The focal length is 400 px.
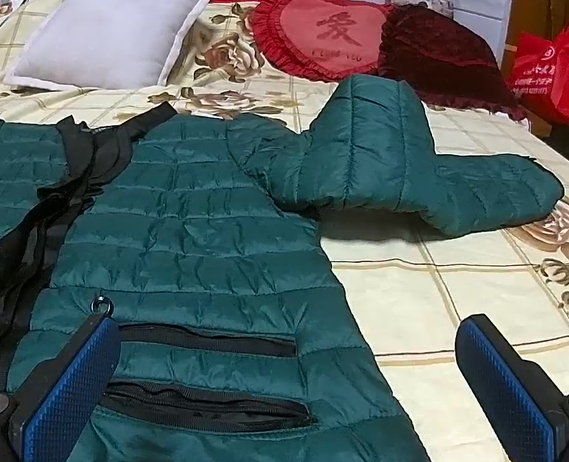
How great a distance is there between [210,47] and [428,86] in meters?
0.60

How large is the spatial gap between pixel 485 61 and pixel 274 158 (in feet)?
3.61

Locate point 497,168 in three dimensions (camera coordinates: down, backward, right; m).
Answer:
(-0.071, -0.423, 0.254)

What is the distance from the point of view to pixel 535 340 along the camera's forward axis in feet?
0.83

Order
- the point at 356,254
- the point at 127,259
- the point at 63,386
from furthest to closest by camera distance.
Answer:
the point at 356,254 → the point at 127,259 → the point at 63,386

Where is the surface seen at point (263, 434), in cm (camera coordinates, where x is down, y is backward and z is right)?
(9.4, -16.7, -1.0)

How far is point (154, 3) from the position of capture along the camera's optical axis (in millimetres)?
795

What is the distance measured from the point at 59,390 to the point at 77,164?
0.36 m

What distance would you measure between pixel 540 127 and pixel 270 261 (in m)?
1.10

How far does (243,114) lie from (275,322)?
336 millimetres

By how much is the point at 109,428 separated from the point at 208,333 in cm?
8.0

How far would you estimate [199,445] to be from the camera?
0.510 feet

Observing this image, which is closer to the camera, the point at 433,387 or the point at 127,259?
the point at 433,387

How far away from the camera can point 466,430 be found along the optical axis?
0.640ft

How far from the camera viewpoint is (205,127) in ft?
1.55

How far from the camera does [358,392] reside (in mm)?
192

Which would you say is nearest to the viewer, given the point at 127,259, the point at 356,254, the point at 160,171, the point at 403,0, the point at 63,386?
the point at 63,386

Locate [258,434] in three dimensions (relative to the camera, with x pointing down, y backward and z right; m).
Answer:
(0.094, -0.166, -0.012)

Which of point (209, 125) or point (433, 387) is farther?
point (209, 125)

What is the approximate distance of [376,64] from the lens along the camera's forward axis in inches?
40.24

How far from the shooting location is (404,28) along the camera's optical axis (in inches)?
41.53

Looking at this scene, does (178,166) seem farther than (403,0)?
No

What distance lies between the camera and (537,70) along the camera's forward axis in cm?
102.9
